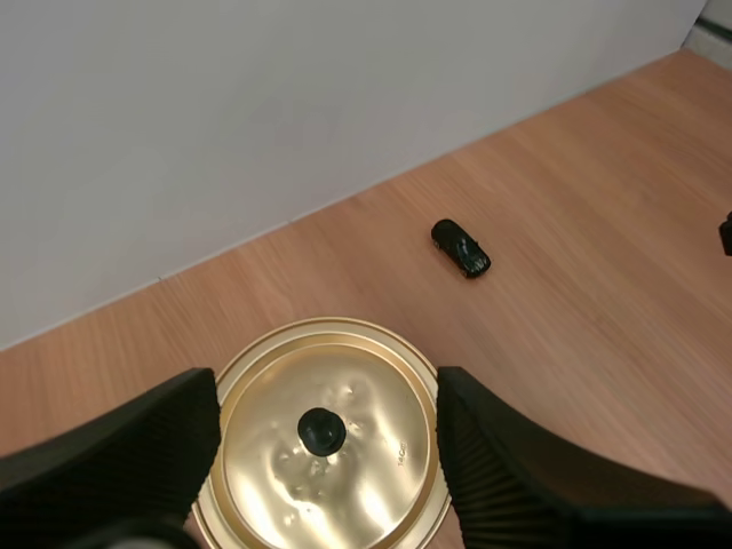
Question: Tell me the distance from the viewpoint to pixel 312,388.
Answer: The depth is 0.297 meters.

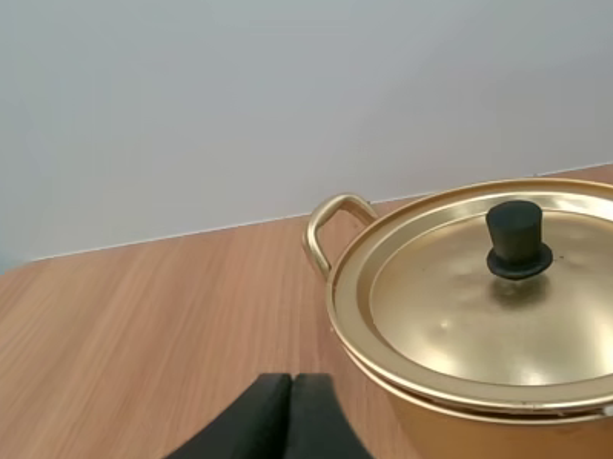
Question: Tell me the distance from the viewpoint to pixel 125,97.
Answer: The depth is 0.468 meters.

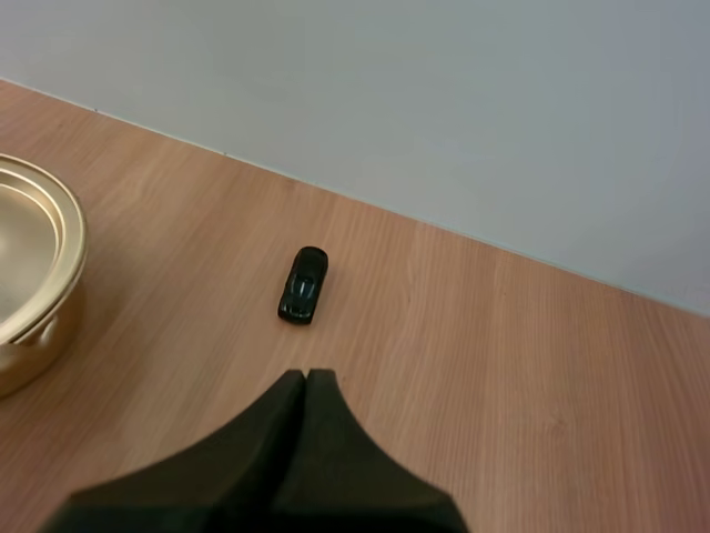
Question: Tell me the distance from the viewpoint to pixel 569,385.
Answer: The depth is 0.348 meters.

